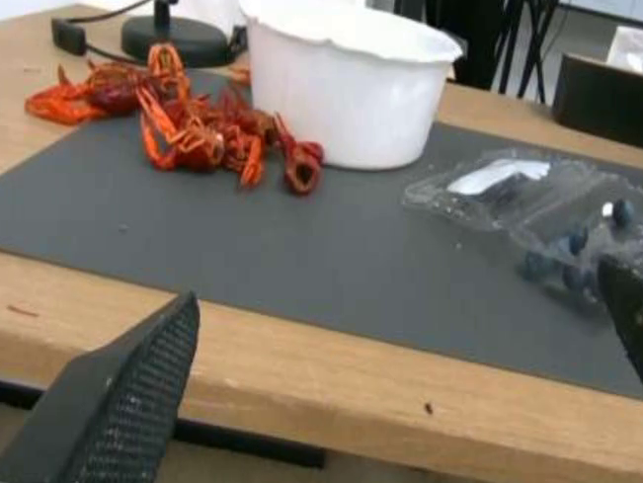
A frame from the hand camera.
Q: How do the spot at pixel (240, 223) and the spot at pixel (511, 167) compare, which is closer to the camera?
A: the spot at pixel (240, 223)
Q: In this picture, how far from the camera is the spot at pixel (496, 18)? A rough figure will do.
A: 247 cm
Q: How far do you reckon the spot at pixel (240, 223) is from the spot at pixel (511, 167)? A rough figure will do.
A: 25 cm
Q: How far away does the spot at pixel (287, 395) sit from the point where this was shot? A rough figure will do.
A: 24 cm
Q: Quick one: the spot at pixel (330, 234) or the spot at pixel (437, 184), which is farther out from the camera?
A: the spot at pixel (437, 184)
